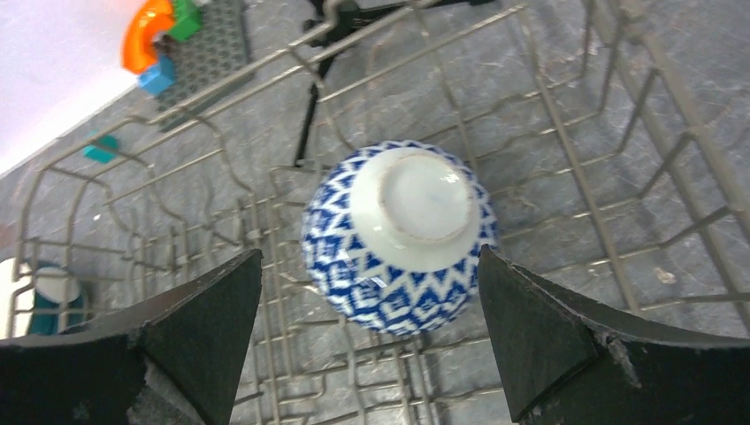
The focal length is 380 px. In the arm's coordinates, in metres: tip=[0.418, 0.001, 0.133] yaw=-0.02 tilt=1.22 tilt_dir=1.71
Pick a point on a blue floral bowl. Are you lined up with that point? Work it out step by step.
Blue floral bowl: at (399, 221)
Spot straight below the gripper: (399, 268)
Gap right in the picture ≈ 0.003 m
Gap up in the picture ≈ 0.021 m
Picture right, in the arm's axes = (cos(yaw), sin(yaw)) = (cos(-0.02), sin(-0.02)) = (1.000, -0.020)
Picture up, in the arm's axes = (-sin(yaw), cos(yaw)) = (0.020, 1.000)
Move = gap right × picture right + gap up × picture up = 0.003 × (1.000, -0.020) + 0.021 × (0.020, 1.000) = (0.003, 0.021) m
Target = tip + move = (0.418, 0.001) + (0.003, 0.021) = (0.421, 0.022) m
Distance to move = √(0.003² + 0.021²) = 0.021 m
Lined up (within 0.02 m)? 0.021 ≥ 0.02, so no
